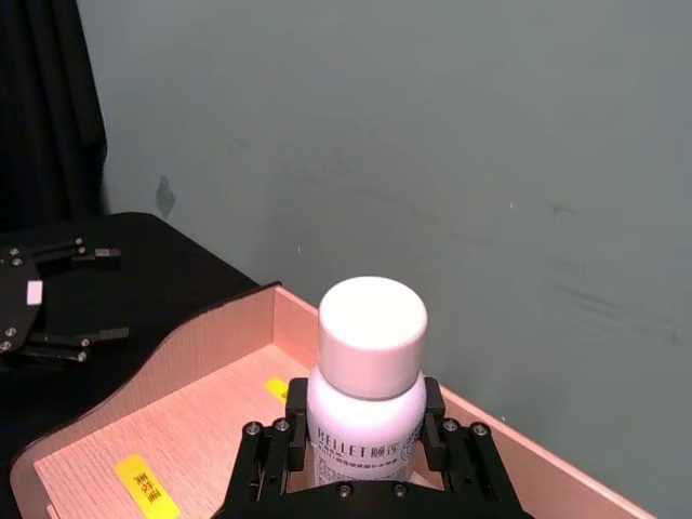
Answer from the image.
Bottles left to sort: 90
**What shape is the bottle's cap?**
A short, rounded cylinder.

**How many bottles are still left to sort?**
There are 90 bottles left to sort.

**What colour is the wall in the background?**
The wall is grey.

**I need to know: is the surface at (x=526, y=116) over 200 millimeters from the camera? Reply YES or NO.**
YES.

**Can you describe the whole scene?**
A black gripper is around a white bottle with printed text, above a pale pinkish wooden tray with yellow labels. Another black gripper is off to the left over a black surface, with dark fabric hanging behind it. A plain grey wall with a few scuffs fills the background.

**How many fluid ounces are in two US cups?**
Two US cups hold 16 US fluid ounces.

